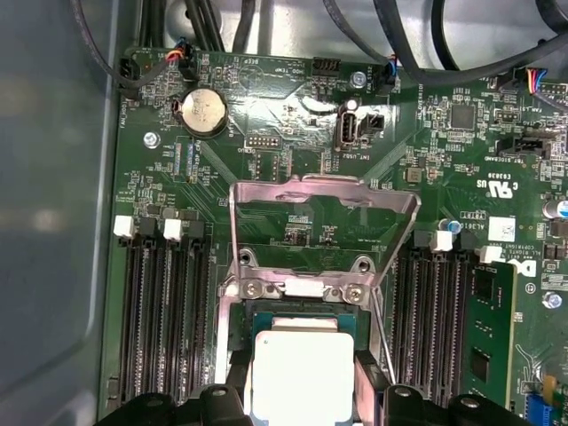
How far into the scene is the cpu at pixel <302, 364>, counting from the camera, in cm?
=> 14.8 centimeters.
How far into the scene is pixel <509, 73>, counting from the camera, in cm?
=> 16.1 centimeters.
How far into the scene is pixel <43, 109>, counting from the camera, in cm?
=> 11.5 centimeters.
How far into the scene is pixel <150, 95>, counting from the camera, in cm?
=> 16.3 centimeters.
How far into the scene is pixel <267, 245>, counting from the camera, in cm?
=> 16.4 centimeters.
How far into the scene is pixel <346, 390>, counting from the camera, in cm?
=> 14.8 centimeters.
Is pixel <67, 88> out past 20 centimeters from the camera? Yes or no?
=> No.
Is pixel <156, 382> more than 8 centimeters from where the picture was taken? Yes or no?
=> Yes.
